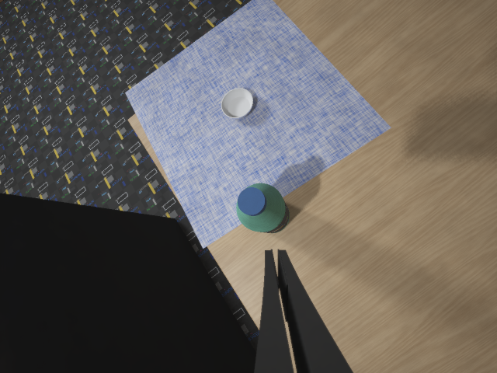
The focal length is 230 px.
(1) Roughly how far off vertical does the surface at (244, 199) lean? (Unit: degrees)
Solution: 90
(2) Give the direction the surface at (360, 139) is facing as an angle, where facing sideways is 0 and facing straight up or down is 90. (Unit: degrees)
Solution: 90
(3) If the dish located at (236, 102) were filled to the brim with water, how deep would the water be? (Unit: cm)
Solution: 1.6
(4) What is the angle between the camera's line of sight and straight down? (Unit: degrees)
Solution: 18
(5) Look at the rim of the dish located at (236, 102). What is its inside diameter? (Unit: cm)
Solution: 6.2
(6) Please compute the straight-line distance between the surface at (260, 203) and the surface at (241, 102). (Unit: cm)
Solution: 29.3
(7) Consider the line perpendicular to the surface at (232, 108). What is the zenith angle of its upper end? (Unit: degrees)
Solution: 1
